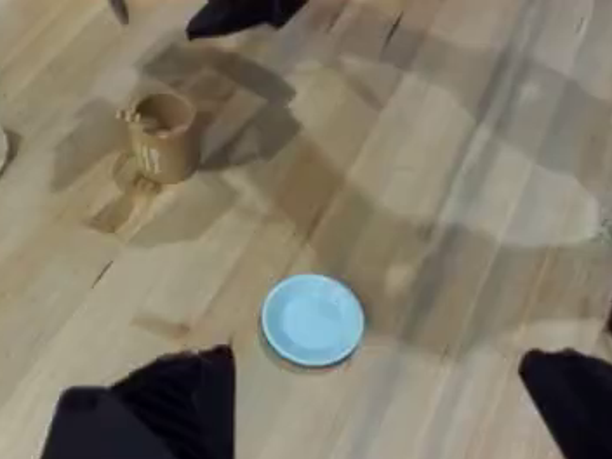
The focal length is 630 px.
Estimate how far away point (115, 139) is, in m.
0.59
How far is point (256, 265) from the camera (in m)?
0.53
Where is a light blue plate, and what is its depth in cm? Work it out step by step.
Location: (312, 319)
Opposite edges: (261, 320), (364, 320)
Size in the image = 364 - 261 = 103 px
True size ~ 8.0 cm
Depth = focal length * true size / size in the image = 630 * 8.0 / 103 = 48.9 cm
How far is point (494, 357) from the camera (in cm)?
49.0
